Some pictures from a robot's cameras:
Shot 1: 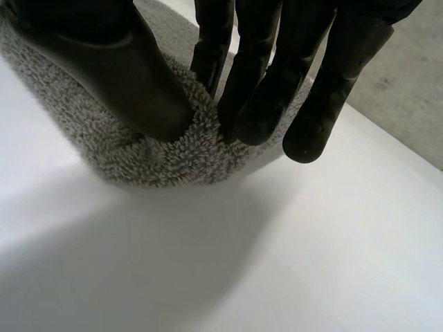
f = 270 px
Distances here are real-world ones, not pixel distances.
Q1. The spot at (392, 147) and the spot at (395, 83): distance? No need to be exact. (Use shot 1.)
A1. 15 centimetres

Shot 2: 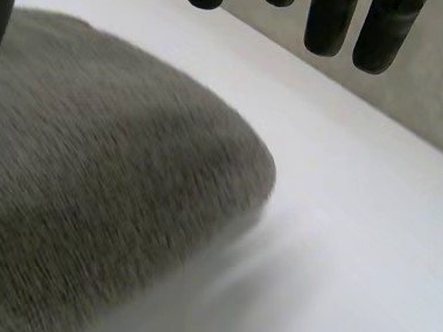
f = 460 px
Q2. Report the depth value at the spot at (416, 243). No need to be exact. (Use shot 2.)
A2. 40 centimetres

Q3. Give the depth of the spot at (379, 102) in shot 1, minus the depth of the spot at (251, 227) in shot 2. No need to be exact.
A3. 25 centimetres

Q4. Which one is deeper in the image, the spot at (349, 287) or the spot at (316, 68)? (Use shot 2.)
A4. The spot at (316, 68)

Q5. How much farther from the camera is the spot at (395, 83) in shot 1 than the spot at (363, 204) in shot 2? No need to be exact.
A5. 13 centimetres

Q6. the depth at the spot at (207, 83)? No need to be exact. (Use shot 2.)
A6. 49 centimetres

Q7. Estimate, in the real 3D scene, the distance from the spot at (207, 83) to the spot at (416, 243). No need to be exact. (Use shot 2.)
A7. 25 centimetres

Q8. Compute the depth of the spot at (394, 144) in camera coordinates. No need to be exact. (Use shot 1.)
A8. 51 centimetres

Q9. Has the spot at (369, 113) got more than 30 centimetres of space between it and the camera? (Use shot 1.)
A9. Yes

